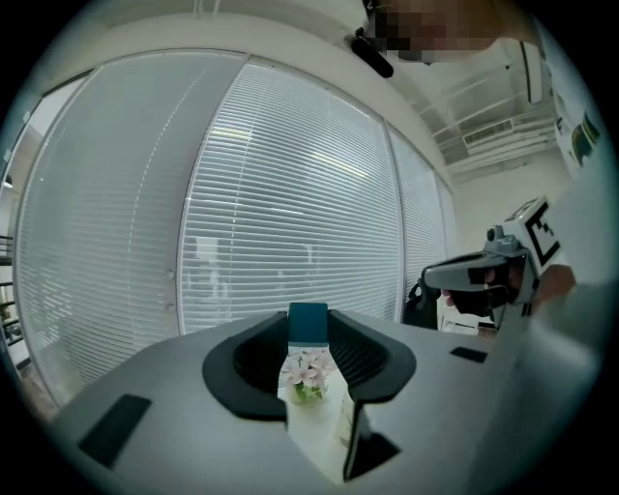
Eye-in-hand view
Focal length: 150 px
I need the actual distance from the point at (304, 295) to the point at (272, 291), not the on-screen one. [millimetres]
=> 120 millimetres
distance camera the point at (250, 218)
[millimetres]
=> 450 millimetres
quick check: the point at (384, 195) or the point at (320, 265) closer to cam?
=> The point at (320, 265)
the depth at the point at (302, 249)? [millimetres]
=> 525 millimetres
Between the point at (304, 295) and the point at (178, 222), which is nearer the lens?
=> The point at (178, 222)
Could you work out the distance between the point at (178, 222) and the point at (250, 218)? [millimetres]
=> 226 millimetres
